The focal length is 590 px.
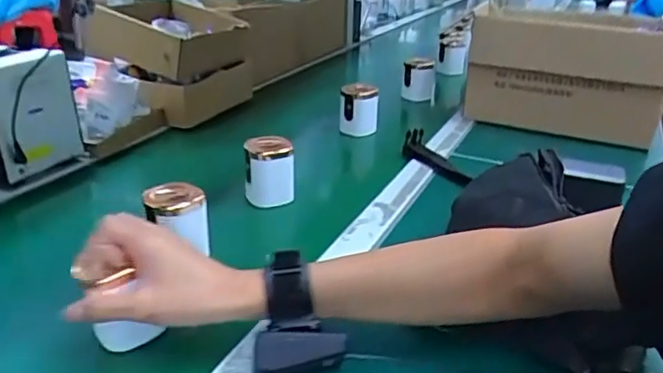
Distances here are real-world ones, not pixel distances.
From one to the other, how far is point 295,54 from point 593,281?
3.261ft

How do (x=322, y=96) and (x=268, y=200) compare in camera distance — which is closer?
(x=268, y=200)

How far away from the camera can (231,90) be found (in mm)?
1035

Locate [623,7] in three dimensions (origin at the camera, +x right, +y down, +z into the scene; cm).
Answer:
(118.0, -72.4, 237.6)

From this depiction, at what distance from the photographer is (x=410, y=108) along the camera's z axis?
3.888 ft

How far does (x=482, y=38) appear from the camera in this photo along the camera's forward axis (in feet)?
3.378

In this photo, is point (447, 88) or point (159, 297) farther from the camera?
point (447, 88)

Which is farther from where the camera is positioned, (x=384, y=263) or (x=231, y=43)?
(x=231, y=43)

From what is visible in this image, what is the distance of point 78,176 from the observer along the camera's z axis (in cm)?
79.6

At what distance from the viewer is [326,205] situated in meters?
1.212

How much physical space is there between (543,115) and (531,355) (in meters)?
0.609

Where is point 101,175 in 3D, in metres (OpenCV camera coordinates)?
(-0.322, -0.016, 0.823)

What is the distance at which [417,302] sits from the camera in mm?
456

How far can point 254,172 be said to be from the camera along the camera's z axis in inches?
27.35

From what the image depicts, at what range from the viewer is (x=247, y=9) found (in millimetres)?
1107

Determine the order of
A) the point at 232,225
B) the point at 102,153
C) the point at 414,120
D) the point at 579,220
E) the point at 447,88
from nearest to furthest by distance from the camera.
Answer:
the point at 579,220 < the point at 102,153 < the point at 232,225 < the point at 414,120 < the point at 447,88

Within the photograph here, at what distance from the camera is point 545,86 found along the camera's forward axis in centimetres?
96.1

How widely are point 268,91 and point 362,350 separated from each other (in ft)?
2.810

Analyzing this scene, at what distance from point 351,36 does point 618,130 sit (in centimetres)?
83.4

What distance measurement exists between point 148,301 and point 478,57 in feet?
2.600

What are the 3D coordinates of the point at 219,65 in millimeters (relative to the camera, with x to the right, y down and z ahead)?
(-189, -204, 995)

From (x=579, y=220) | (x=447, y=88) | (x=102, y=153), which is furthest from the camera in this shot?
(x=447, y=88)

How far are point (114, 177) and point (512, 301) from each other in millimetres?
603
